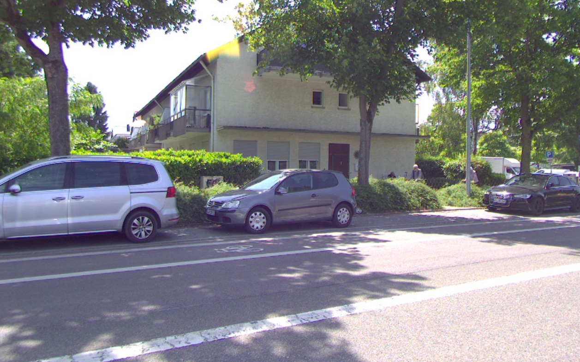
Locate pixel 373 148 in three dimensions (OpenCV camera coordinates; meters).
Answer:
(4.68, -1.79, 25.91)

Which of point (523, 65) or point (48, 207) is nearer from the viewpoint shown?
point (48, 207)

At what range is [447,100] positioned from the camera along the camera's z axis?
100 ft

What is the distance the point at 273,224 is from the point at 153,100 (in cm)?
3100

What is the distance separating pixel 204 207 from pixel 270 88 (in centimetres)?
1318

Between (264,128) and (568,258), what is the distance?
1649 cm

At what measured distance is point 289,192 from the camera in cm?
1116

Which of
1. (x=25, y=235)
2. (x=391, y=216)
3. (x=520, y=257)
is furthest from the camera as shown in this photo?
(x=391, y=216)

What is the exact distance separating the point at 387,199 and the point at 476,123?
55.1 ft

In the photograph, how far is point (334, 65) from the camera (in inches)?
567

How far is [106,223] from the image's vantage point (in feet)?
28.6

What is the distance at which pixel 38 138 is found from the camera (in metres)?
14.7

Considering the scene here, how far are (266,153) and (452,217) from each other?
435 inches

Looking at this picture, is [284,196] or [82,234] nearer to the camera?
[82,234]

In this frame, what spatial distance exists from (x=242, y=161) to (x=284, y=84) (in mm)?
7266

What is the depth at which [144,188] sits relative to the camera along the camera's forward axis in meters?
9.10

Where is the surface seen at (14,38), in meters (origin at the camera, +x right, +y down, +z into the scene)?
(-6.83, -3.40, 10.75)

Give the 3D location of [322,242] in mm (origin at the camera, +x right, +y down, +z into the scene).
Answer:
(634, 1163, 9183)

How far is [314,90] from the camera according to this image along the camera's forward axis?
2608cm

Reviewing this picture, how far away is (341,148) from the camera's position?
25.0m

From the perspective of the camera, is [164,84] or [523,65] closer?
[523,65]

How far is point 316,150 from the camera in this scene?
2440 centimetres

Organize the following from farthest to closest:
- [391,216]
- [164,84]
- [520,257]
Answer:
[164,84] → [391,216] → [520,257]
